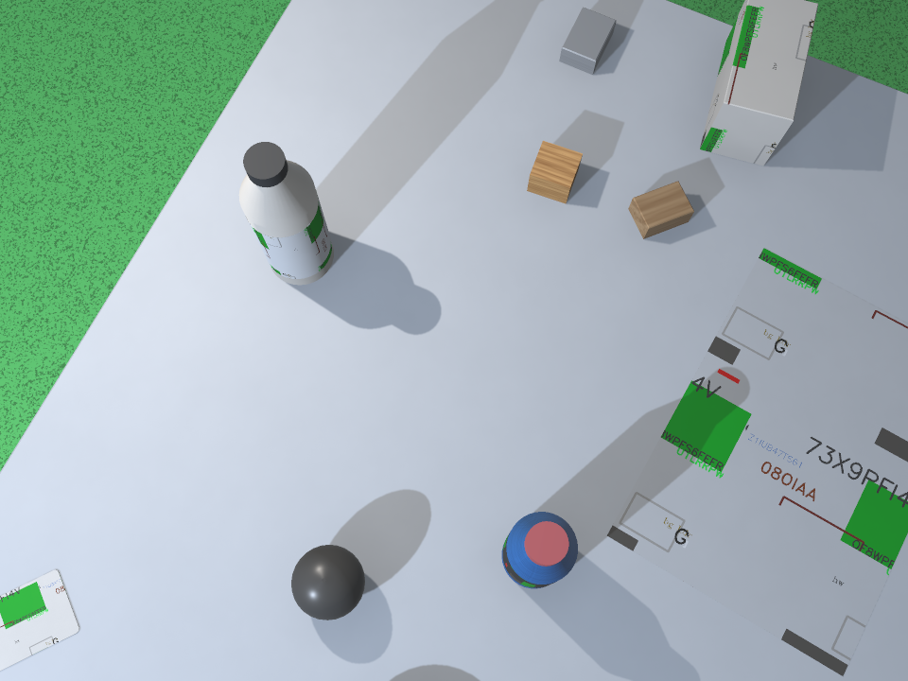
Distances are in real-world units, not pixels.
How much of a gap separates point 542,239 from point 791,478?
0.965ft

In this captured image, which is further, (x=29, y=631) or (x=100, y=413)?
(x=100, y=413)

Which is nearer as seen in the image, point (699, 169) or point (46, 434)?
point (46, 434)

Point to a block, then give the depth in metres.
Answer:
(660,209), 0.828 metres

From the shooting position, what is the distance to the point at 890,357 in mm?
814

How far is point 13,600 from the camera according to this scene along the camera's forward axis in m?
0.751

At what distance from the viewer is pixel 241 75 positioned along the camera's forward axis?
162.8 centimetres

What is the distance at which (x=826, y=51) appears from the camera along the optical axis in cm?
164.6

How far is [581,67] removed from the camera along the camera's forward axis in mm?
893

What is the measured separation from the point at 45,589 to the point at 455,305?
1.339ft

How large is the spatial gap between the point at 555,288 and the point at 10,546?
50.3 centimetres

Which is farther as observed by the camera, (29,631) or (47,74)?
(47,74)

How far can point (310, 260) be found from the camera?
0.790 m

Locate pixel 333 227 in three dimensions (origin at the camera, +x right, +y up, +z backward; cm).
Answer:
(-10.9, 10.2, -84.9)

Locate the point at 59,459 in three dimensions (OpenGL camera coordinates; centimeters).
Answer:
(-33.0, -9.9, -78.5)

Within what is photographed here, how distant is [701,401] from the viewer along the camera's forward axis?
802 mm

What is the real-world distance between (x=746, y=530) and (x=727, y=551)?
0.024m

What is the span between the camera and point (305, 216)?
2.358ft
